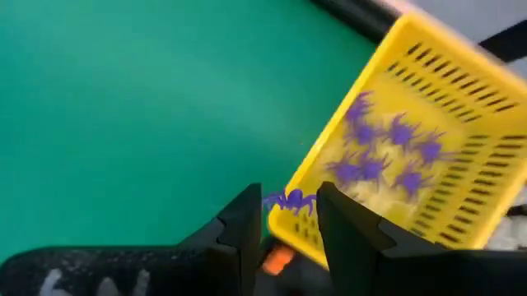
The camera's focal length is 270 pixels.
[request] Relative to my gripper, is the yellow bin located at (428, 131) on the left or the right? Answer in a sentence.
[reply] With the gripper as reference, the yellow bin located at (428, 131) sits to the right.
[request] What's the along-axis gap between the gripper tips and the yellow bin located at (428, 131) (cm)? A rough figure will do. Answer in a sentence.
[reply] Looking down the gripper's axis, the fingertips are behind the yellow bin located at (428, 131) by 9 cm.
